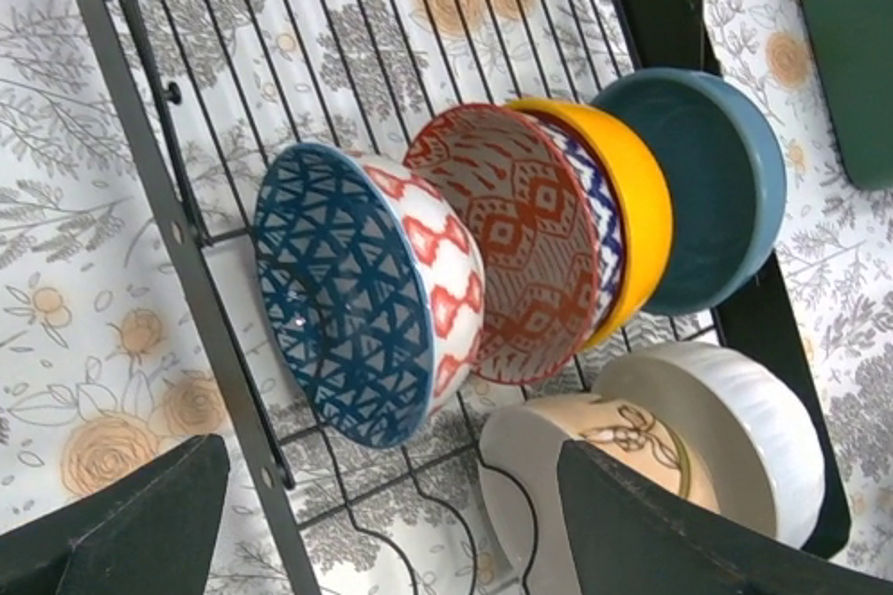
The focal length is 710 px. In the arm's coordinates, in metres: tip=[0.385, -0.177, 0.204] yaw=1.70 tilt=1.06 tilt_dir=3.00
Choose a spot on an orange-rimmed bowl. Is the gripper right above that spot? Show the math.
Orange-rimmed bowl: at (633, 169)
Where the gripper would land: (258, 453)
Gap right in the image ~ 0.129 m
Gap up in the image ~ 0.108 m
Image right, in the arm's axes = (cos(yaw), sin(yaw)) = (cos(1.70), sin(1.70)) = (-0.129, 0.992)
Image up, in the arm's axes = (-sin(yaw), cos(yaw)) = (-0.992, -0.129)
Move = gap right * image right + gap up * image up = 0.129 * (-0.129, 0.992) + 0.108 * (-0.992, -0.129) = (-0.124, 0.114) m
Target = tip + move = (0.385, -0.177) + (-0.124, 0.114) = (0.261, -0.063) m
Length of the move = sqrt((-0.124)**2 + 0.114**2) = 0.168 m
Lined up (within 0.02 m)? 0.168 >= 0.02, so no
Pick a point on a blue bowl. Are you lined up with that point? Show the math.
Blue bowl: at (712, 142)
Where the gripper would land: (258, 453)
Gap right in the image ~ 0.176 m
Gap up in the image ~ 0.130 m
Image right, in the arm's axes = (cos(yaw), sin(yaw)) = (cos(1.70), sin(1.70)) = (-0.129, 0.992)
Image up, in the arm's axes = (-sin(yaw), cos(yaw)) = (-0.992, -0.129)
Move = gap right * image right + gap up * image up = 0.176 * (-0.129, 0.992) + 0.130 * (-0.992, -0.129) = (-0.152, 0.158) m
Target = tip + move = (0.385, -0.177) + (-0.152, 0.158) = (0.233, -0.019) m
Length of the move = sqrt((-0.152)**2 + 0.158**2) = 0.219 m
Lined up (within 0.02 m)? 0.219 >= 0.02, so no
